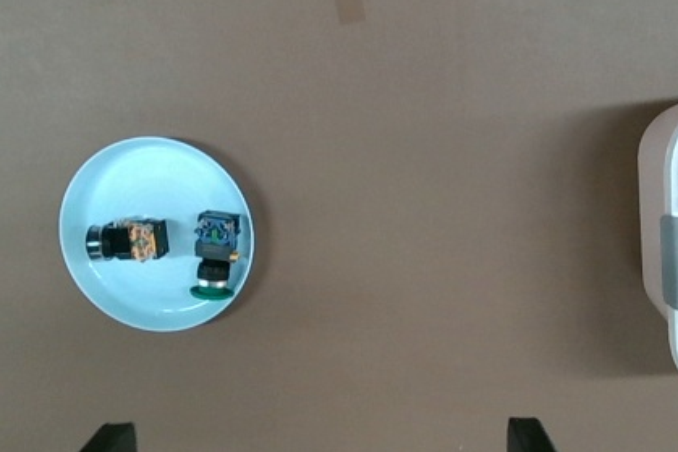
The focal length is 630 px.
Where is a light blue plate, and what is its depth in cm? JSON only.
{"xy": [146, 175], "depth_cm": 58.5}
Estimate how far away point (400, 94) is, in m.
0.562
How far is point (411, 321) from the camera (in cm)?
59.8
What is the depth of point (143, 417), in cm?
63.2
